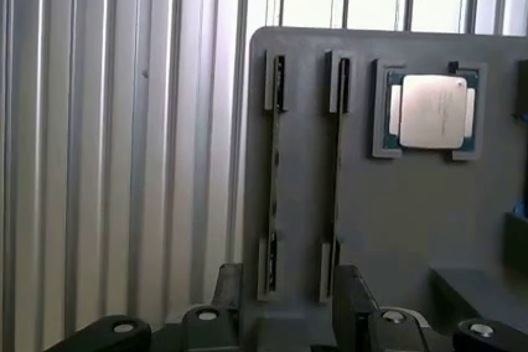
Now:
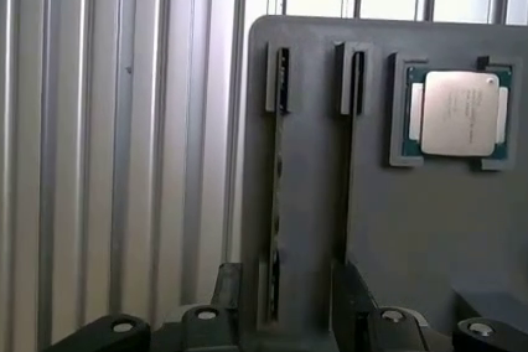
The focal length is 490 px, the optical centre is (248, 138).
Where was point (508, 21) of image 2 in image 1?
[477, 29]
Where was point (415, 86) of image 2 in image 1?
[394, 87]
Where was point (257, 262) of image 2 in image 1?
[257, 242]
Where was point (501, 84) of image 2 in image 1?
[468, 86]
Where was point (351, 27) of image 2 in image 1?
[339, 37]
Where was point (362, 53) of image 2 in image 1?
[347, 60]
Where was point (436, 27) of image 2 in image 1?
[413, 37]
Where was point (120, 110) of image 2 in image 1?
[138, 110]
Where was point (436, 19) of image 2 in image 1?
[414, 28]
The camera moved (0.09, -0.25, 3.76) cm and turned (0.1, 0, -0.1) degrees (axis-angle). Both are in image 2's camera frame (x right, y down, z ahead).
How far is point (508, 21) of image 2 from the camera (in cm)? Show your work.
Same point in image 1: (477, 29)
Lens distortion: small
Corrected for the turn = (477, 29) rotated by (-0.1, 0, 0.1) degrees = (477, 30)
Disparity in x = 477 − 508 = -31 px
Pixels from centre = 477 − 248 = 229 px
Depth = (focal length × move right − pixels from centre × move ahead) / disparity = (490 × 0.09 − 229 × 3.76) / (-31) = (44.1 − 861.04) / (-31) = -816.94 / (-31) = 26.4 cm
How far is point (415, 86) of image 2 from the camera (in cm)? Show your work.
Same point in image 1: (394, 87)
Lens distortion: small
Corrected for the turn = (394, 87) rotated by (-0.1, 0, 0.1) degrees = (394, 88)
Disparity in x = 394 − 415 = -21 px
Pixels from centre = 394 − 248 = 146 px
Depth = (focal length × move right − pixels from centre × move ahead) / disparity = (490 × 0.09 − 146 × 3.76) / (-21) = (44.1 − 548.96) / (-21) = -504.86 / (-21) = 24.0 cm
